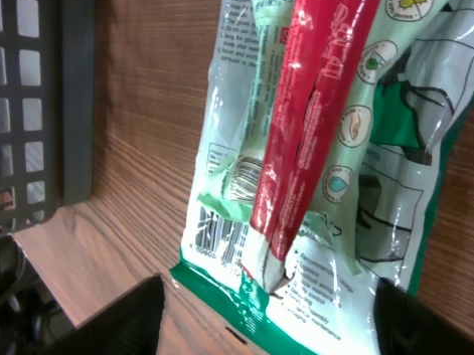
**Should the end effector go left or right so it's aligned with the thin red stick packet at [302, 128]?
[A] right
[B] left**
A

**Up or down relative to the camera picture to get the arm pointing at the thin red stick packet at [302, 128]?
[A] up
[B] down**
A

